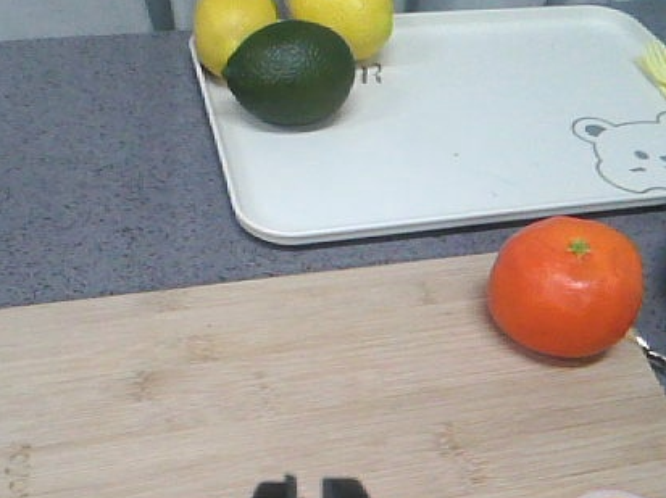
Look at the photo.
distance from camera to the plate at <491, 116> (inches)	22.4
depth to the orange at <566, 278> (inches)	14.3
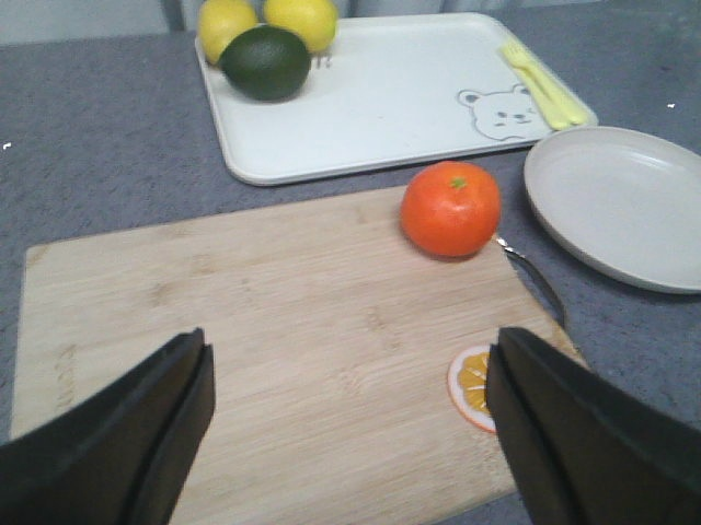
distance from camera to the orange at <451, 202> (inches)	14.5
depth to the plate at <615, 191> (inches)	19.6
